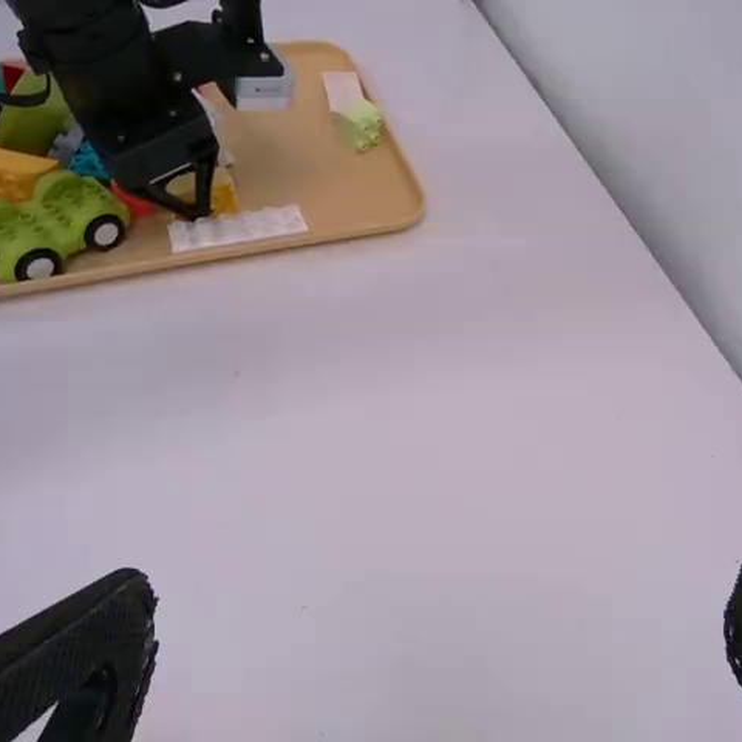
Which direction and how far sideways to align the fingertips with the tray near (x=401, y=200)? Round it.
About 4 centimeters to the left.
how far in front of the tool tip is the tray near (x=401, y=200), along the approach
Round it.
44 centimeters in the pointing direction.
